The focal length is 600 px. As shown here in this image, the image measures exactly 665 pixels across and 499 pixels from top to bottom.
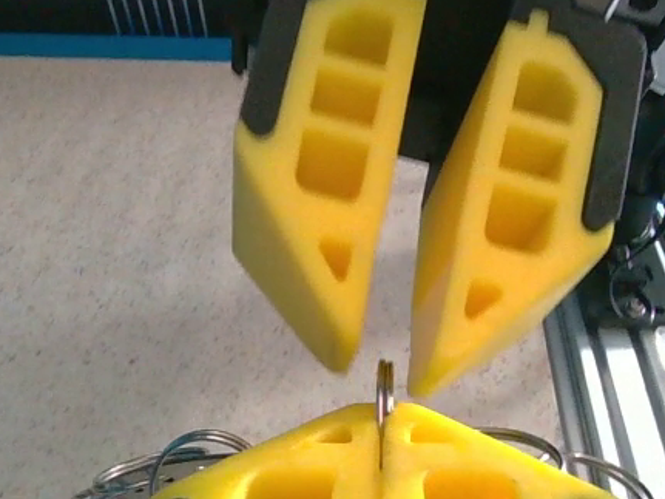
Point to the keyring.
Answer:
[384, 388]

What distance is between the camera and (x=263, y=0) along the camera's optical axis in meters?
0.134

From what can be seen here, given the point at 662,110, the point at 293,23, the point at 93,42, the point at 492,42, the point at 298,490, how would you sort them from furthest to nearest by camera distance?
1. the point at 93,42
2. the point at 662,110
3. the point at 492,42
4. the point at 293,23
5. the point at 298,490

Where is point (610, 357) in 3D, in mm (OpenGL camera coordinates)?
(194, -75, -410)

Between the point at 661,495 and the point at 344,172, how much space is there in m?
0.353

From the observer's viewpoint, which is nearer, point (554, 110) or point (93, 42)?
point (554, 110)

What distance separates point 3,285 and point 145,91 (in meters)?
0.266

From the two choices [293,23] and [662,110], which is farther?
[662,110]

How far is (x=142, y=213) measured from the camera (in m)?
0.526

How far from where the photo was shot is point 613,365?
407 millimetres

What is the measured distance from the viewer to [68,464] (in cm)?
38.3

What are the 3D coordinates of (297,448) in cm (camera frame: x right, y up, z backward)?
(-0.4, -2.5, -7.7)

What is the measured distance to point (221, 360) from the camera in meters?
0.426

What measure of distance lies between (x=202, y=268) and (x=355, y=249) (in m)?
0.406

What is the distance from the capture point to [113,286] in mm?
474

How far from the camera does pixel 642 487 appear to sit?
349mm

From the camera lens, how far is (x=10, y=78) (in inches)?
26.71
